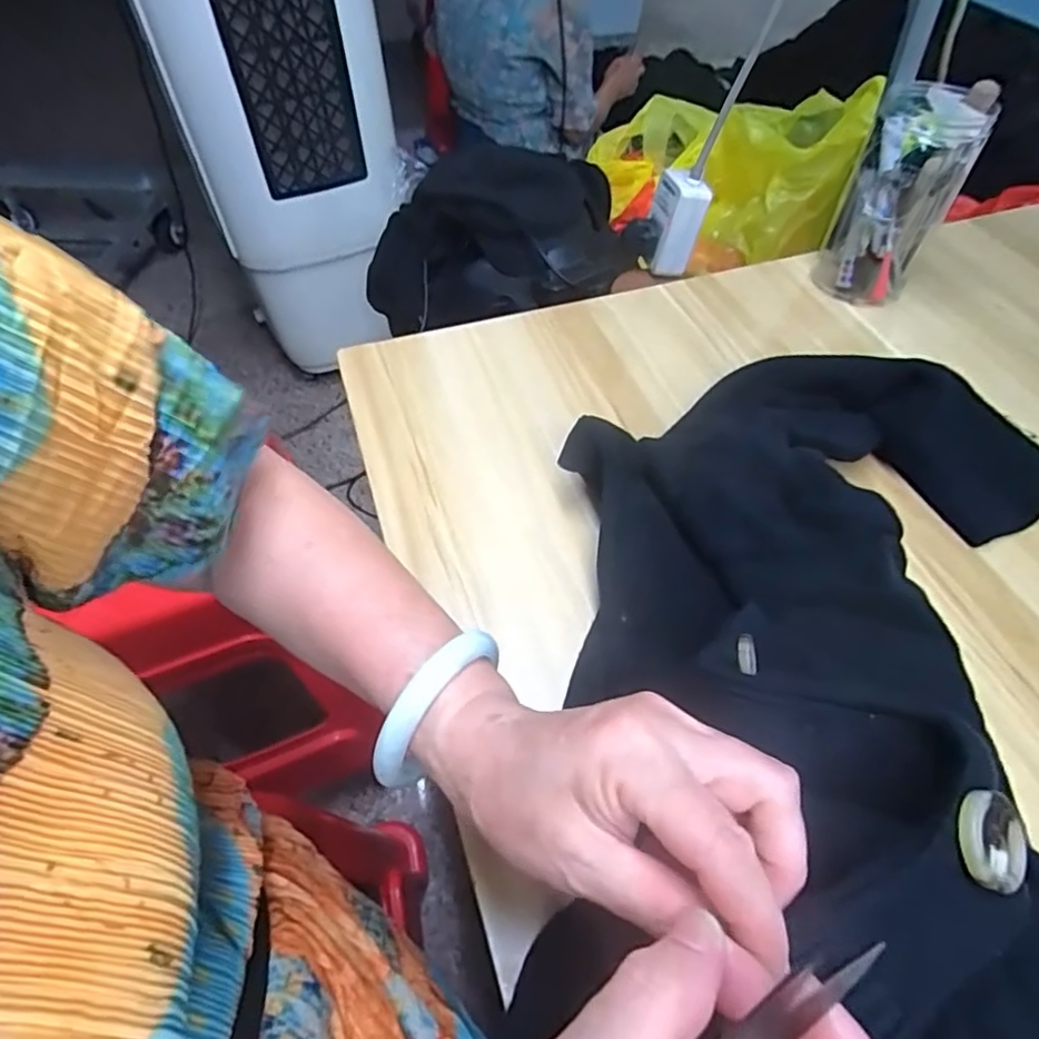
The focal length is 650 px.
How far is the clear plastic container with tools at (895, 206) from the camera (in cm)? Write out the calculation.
Opposite edges: (952, 85), (859, 303)
Real size ≈ 20.2 cm
Apparent size = √((952 − 859)² + (303 − 85)²) = 237 px
Depth = focal length × real size ÷ apparent size = 650 × 20.2 ÷ 237 = 55.4 cm
